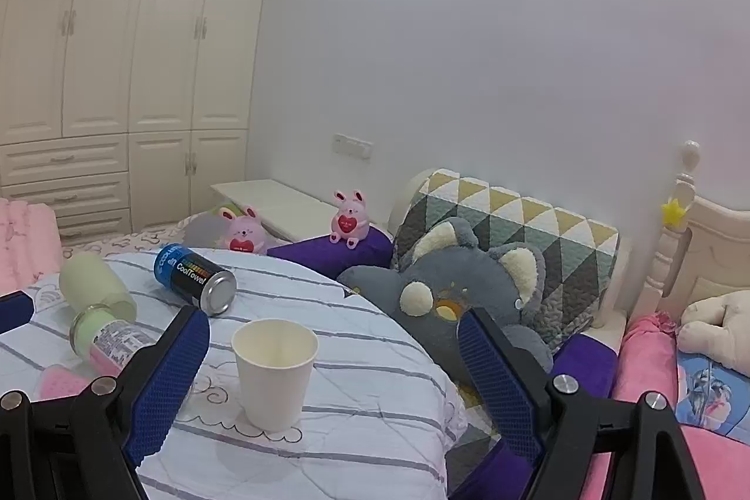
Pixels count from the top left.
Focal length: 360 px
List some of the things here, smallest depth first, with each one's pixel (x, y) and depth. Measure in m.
white paper cup: [275, 358], 0.323 m
blue and black can: [208, 286], 0.419 m
pink rabbit toy: [245, 232], 0.840 m
gray plush toy: [446, 275], 0.883 m
pink rabbit toy: [350, 224], 1.067 m

